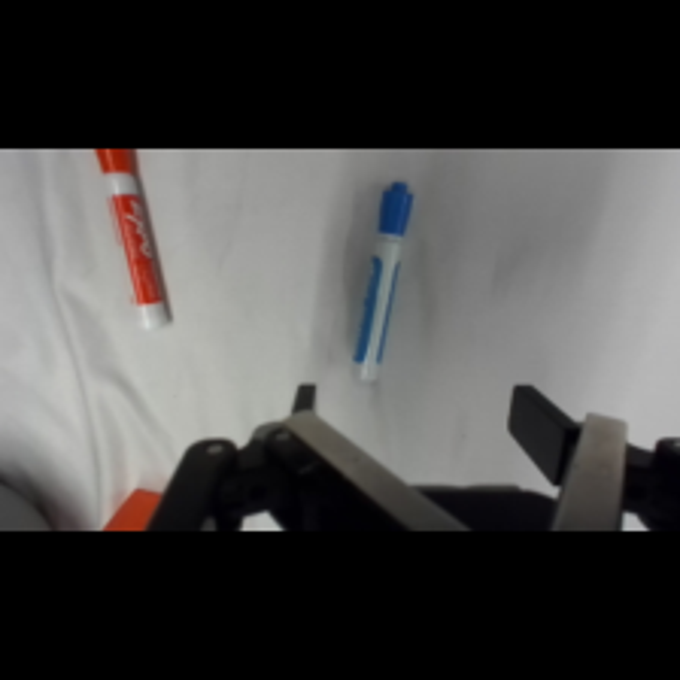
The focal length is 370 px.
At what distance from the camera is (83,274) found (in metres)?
0.234

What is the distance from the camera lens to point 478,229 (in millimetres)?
230

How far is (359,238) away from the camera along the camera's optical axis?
230 mm

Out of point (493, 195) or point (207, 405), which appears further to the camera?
point (207, 405)

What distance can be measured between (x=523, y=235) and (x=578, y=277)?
0.148ft

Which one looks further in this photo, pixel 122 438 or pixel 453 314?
pixel 122 438

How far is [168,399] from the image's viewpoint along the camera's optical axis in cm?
25.6

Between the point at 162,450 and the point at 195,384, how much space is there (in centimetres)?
5.9

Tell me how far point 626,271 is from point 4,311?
0.402 metres

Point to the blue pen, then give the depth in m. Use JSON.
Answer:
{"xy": [380, 295], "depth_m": 0.224}

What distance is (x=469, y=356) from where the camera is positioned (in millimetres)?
248

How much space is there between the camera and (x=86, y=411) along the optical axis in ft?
0.845

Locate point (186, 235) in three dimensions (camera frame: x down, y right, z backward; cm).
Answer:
(-6.8, -9.6, -22.9)

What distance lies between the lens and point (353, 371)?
0.250m

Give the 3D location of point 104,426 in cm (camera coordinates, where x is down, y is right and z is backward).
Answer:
(5.8, -16.8, -26.0)

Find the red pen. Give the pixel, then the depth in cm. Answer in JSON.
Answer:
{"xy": [132, 235], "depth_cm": 21.8}

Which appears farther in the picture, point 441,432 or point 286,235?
point 441,432

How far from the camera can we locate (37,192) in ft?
0.727

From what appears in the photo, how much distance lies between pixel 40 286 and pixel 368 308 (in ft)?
0.691
